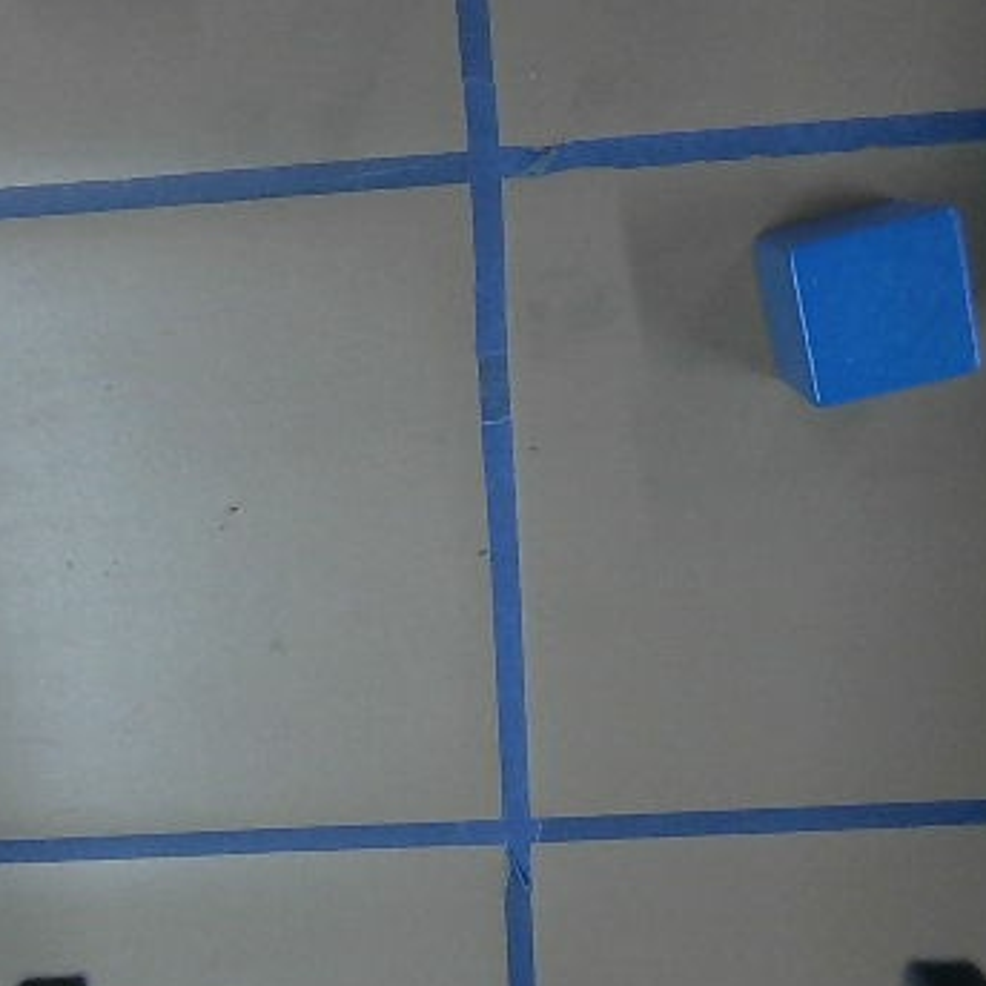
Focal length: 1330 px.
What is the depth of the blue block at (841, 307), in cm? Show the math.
True size ≈ 5.7 cm
Opposite edges: (770, 324), (966, 280)
Size in pixels = √((966 - 770)² + (324 - 280)²) = 201 px
Depth = focal length × true size / size in pixels = 1330 × 5.7 / 201 = 37.7 cm
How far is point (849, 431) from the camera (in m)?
0.448
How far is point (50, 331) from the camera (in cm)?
45.3
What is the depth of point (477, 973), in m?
0.513
